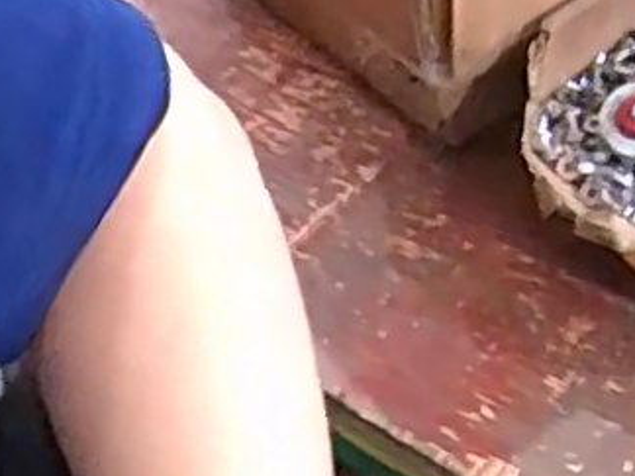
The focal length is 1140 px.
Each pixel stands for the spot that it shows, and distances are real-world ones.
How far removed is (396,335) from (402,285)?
25 mm

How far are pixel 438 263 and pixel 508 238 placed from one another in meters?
0.03

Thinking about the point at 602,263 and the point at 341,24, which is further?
the point at 341,24

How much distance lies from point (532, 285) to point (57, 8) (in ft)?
0.75

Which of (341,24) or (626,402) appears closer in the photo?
(626,402)

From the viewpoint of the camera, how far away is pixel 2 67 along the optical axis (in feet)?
0.82

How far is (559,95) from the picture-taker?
479 mm

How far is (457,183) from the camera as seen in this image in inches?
18.64

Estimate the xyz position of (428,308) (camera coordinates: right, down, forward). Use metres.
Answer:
(0.043, 0.027, 0.435)

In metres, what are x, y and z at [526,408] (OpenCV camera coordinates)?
(0.074, 0.061, 0.399)

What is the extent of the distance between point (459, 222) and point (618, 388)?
0.10 meters

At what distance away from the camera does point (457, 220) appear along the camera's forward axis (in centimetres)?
46.3

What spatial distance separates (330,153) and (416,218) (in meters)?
0.06

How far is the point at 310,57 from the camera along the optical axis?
54.2 centimetres

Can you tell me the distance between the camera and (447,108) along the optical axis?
0.47 m

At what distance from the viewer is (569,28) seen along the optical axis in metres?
0.45

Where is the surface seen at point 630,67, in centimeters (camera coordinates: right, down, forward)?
(13.2, -7.2, 48.1)

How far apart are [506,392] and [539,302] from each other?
0.143 feet

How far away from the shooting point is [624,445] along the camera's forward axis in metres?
0.38

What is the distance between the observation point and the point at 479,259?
448 millimetres
